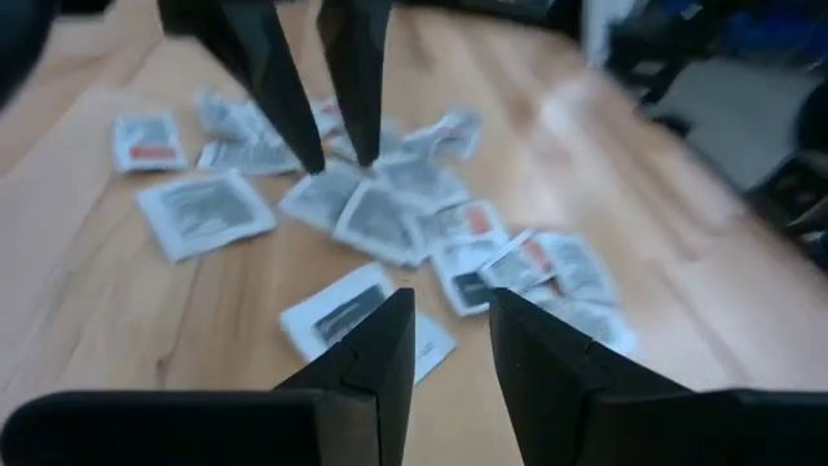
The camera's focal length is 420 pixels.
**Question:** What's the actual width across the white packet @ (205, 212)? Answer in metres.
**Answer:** about 0.05 m

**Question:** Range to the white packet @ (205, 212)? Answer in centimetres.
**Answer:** about 21 cm

